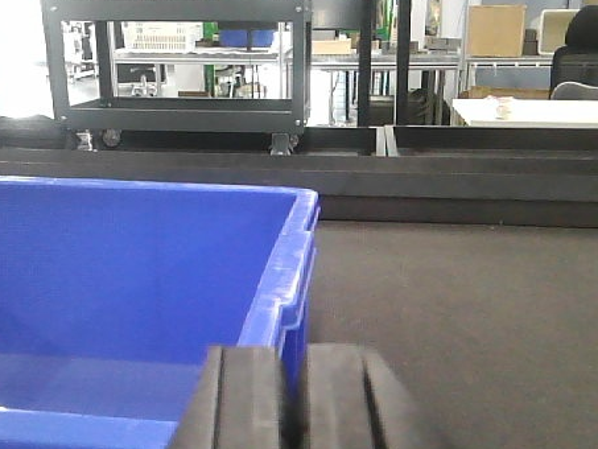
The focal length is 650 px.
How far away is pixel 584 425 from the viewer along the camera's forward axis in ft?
1.74

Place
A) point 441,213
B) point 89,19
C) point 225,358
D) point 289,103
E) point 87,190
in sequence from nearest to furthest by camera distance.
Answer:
1. point 225,358
2. point 87,190
3. point 441,213
4. point 89,19
5. point 289,103

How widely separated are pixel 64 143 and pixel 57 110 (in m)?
0.11

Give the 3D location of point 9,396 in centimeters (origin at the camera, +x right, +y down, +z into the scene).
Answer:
(-24.3, 14.5, 54.7)

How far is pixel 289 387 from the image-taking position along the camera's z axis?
0.10 meters

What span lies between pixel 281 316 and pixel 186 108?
1650 mm

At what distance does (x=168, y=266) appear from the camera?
0.58 metres

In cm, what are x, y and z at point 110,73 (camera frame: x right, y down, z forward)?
(-56.6, -45.4, 193.5)

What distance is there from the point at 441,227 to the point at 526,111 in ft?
5.50

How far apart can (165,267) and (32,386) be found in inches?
5.96

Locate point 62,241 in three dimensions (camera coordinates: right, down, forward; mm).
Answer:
(-213, 15, 584)

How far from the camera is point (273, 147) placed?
1756 mm

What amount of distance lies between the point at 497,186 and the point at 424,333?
16.07 inches

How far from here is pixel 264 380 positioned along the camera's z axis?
3.81 inches

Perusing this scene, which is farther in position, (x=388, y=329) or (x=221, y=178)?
(x=221, y=178)

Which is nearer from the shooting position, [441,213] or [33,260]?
[33,260]

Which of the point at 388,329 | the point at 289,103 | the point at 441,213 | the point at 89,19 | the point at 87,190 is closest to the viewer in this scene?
the point at 87,190

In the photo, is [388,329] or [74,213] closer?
[74,213]

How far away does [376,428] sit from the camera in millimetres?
87

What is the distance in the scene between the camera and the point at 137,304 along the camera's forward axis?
59.3cm

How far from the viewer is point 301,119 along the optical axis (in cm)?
170.4

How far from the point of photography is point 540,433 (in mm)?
520

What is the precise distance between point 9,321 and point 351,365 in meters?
0.58
